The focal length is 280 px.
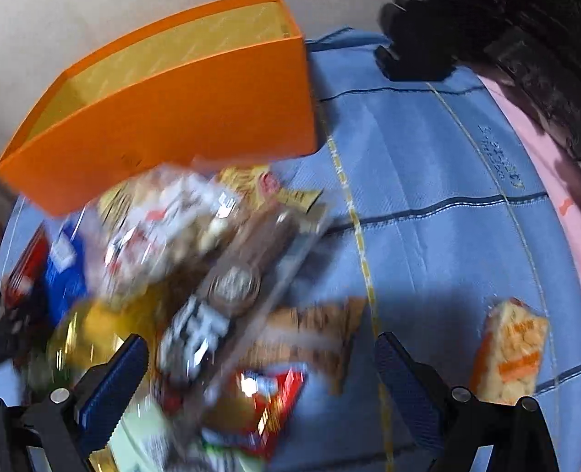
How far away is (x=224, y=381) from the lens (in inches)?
4.86

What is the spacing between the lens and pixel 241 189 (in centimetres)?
19.0

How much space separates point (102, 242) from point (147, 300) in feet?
0.178

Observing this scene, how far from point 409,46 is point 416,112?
8.8 centimetres

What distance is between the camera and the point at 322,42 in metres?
0.322

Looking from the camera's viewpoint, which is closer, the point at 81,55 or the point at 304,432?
the point at 304,432

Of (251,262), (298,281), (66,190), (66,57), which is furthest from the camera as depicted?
(66,57)

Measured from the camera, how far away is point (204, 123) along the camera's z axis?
201 millimetres

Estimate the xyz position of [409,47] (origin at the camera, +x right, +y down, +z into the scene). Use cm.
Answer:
(14.3, -21.8, 25.4)

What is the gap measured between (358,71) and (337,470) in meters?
0.396

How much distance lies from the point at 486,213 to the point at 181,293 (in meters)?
0.240

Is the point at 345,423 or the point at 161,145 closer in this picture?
the point at 345,423

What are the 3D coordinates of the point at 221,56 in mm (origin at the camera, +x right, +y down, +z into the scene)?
(-41, -117, 153)

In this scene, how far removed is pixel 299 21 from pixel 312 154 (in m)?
0.219

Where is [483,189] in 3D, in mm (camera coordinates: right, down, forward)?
(175, -44, 210)

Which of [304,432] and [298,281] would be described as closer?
[304,432]

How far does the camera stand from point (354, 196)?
0.724 feet

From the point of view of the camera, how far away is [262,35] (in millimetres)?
310

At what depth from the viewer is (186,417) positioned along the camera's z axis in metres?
0.110

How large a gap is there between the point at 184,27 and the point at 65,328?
369mm

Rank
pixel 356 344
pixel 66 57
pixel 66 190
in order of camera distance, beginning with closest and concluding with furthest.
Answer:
pixel 356 344
pixel 66 190
pixel 66 57

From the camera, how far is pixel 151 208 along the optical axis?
0.151 meters

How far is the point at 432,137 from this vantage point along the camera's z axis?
0.242 m
